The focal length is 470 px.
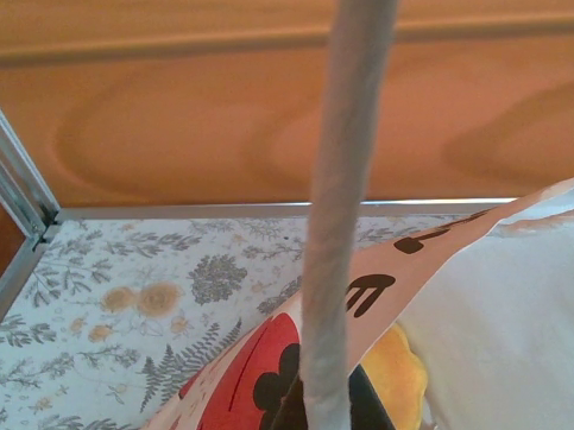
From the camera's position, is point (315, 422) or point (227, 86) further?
point (227, 86)

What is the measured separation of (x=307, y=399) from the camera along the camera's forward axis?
72mm

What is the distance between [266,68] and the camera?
452mm

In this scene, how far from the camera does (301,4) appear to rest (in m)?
0.408

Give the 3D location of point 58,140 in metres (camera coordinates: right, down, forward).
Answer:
(-0.255, -0.083, 0.539)

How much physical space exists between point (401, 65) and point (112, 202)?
386mm

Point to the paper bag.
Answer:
[559,332]

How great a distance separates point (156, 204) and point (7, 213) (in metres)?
0.171

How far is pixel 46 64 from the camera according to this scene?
0.474 m

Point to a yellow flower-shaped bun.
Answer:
(398, 379)

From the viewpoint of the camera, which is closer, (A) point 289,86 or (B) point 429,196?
(A) point 289,86

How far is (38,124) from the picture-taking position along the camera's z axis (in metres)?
0.525

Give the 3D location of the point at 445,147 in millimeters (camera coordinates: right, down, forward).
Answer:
(171, -72, 490)

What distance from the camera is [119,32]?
1.453 feet

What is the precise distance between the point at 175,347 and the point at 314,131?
255 millimetres

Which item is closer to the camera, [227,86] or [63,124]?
[227,86]

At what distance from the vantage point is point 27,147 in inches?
21.69

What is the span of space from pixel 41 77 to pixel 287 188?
27.8cm

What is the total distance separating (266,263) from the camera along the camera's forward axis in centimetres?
47.4
